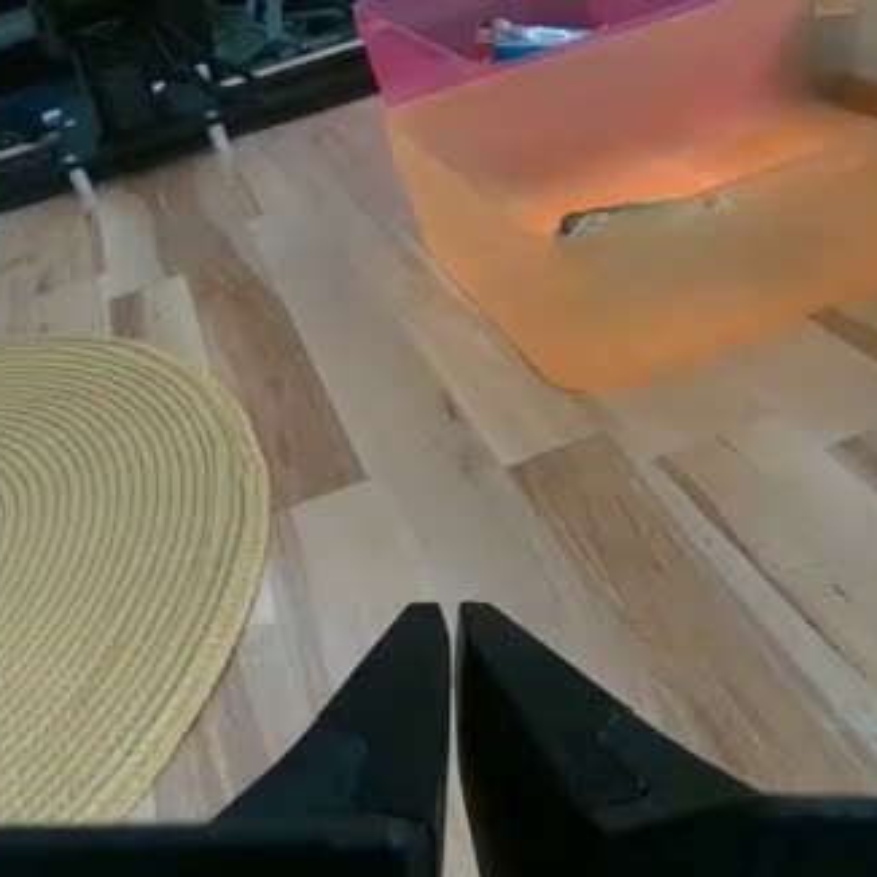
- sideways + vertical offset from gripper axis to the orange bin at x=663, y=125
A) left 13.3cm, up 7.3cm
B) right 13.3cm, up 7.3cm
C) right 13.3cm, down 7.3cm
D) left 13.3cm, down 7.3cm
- B
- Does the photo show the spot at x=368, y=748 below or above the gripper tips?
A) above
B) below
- B
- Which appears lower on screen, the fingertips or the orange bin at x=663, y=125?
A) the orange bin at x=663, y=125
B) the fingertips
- B
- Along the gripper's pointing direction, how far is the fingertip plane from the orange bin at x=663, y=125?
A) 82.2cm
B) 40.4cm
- B
